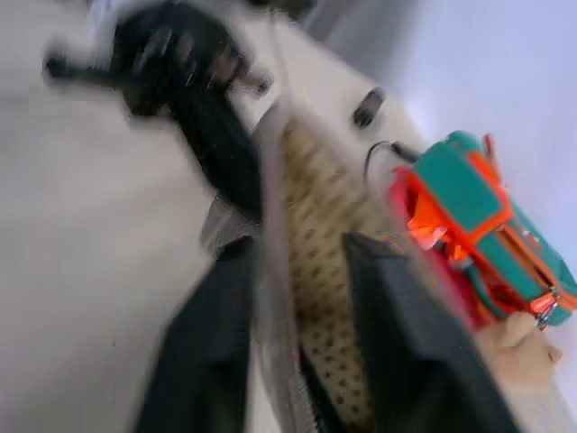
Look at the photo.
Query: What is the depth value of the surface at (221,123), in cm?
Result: 15.6 cm.
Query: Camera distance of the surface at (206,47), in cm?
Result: 15.3 cm.
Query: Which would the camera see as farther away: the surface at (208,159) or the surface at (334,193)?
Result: The surface at (208,159).
